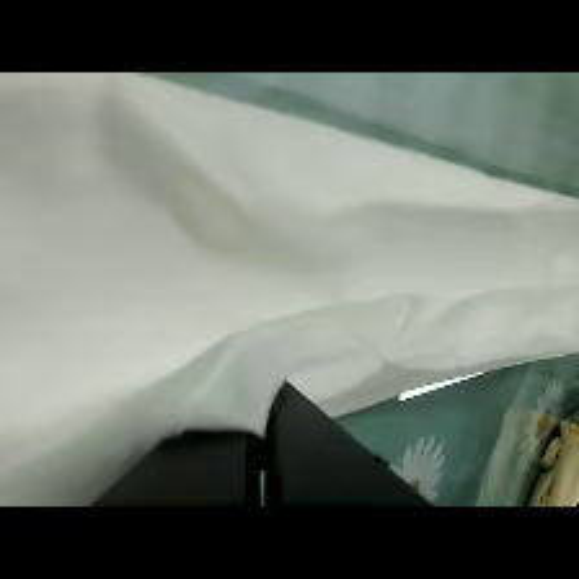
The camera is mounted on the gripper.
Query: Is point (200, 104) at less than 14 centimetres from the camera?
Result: No
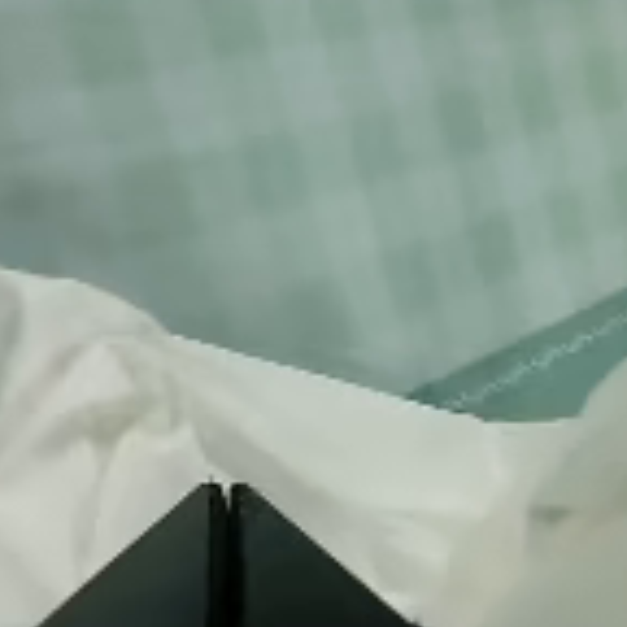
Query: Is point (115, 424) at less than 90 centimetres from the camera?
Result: Yes
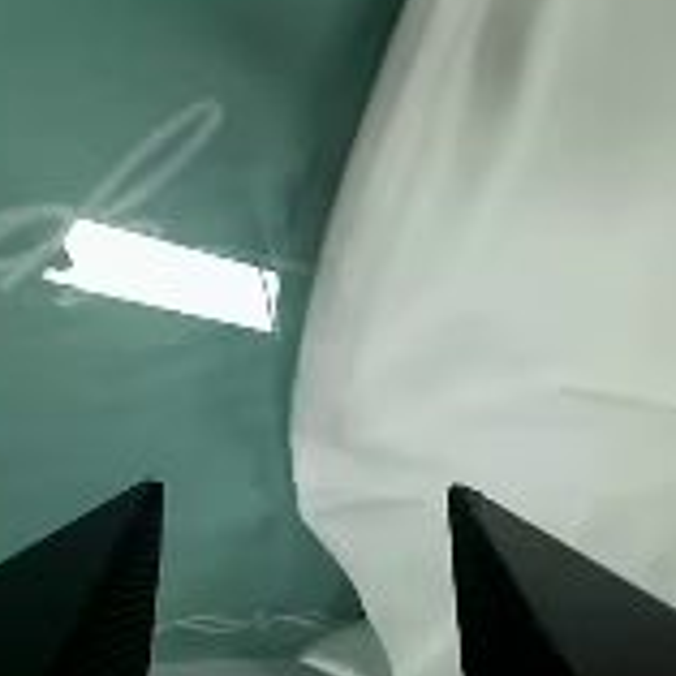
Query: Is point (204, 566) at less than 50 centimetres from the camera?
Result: Yes
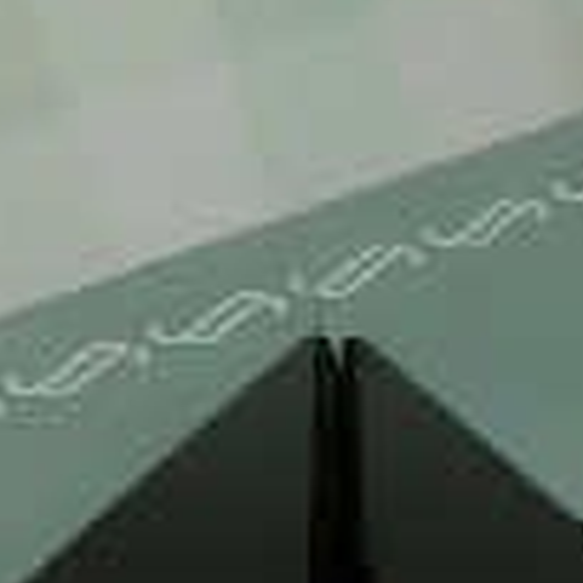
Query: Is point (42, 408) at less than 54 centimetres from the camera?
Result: Yes
